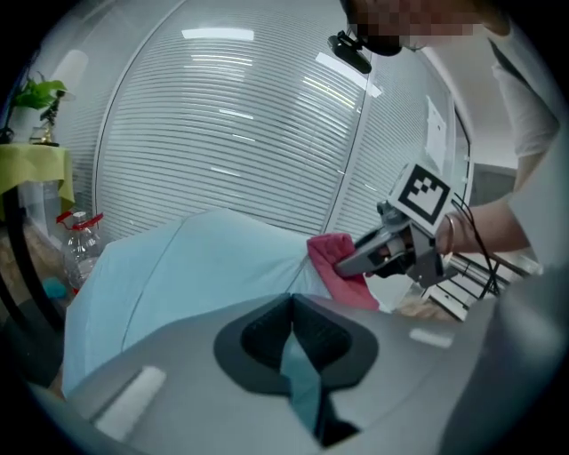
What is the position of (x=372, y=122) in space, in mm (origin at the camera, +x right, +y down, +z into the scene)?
(396, -487, 466)

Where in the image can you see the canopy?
(186, 267)

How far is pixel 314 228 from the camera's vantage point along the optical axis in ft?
1.84

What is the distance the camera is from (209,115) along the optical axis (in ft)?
1.17

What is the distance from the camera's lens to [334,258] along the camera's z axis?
18.8 cm

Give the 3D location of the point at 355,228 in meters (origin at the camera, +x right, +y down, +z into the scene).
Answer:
(0.331, 0.011, 0.608)

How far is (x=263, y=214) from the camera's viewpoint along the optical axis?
500mm

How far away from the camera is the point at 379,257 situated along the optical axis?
0.15 m

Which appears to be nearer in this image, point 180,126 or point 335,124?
point 180,126

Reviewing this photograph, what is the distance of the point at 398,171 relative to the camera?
572 millimetres

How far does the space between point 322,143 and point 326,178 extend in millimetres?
140

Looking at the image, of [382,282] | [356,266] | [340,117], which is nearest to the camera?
[356,266]

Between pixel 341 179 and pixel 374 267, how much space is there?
45.4 cm

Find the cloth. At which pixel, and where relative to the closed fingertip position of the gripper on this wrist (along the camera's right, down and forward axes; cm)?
(327,251), offset (5.2, -1.6, 8.0)

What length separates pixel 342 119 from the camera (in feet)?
1.47

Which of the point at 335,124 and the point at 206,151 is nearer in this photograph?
the point at 206,151

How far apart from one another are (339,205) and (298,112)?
1.324 ft

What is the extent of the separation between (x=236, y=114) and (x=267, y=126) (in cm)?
12.2

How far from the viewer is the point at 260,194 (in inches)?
18.87
